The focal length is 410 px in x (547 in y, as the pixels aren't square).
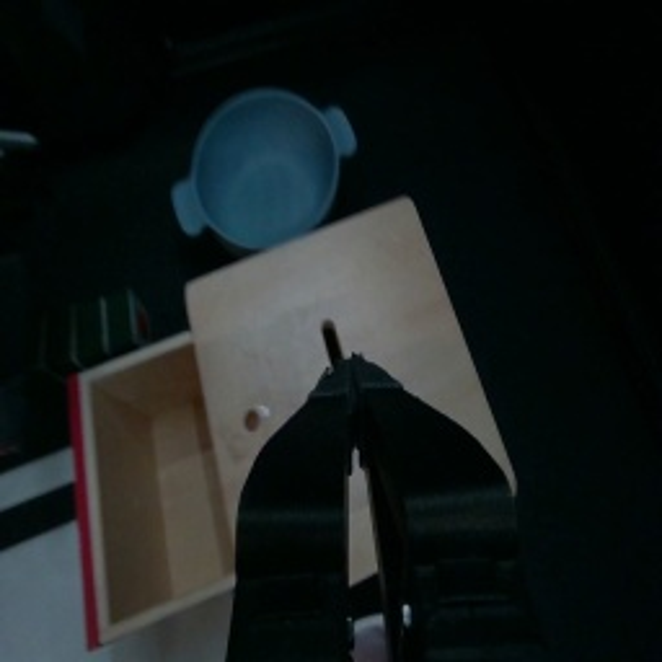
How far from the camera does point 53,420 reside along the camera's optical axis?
1.158 feet

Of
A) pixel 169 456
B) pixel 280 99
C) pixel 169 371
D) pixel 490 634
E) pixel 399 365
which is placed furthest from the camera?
pixel 280 99

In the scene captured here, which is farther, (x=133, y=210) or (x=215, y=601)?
(x=133, y=210)

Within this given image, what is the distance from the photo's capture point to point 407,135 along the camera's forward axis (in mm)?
467

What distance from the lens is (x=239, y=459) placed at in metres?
0.243

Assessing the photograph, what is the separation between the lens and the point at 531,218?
1.425 ft

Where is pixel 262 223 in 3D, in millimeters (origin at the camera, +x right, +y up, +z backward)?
(-71, 90, -417)

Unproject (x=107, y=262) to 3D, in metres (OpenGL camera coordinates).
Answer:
(-0.224, 0.058, -0.404)

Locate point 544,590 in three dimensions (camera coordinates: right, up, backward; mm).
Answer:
(169, -149, -320)

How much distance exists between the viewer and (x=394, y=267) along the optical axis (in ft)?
0.928

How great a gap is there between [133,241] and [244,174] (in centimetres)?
12.5

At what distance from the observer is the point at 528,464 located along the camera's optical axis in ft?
1.154

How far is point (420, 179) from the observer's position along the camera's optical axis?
44.7 centimetres

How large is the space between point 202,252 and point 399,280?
0.729ft

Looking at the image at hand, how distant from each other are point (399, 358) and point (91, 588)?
20.9 centimetres

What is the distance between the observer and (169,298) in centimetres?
39.4

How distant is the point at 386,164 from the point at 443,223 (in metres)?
0.083

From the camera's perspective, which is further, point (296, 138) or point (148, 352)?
point (296, 138)

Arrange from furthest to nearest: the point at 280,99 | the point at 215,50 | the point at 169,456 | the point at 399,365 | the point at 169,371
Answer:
the point at 215,50 → the point at 280,99 → the point at 169,456 → the point at 169,371 → the point at 399,365

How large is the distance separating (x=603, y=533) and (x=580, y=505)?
23 mm

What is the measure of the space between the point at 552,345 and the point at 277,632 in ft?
1.282

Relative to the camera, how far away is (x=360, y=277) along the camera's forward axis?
28.0cm
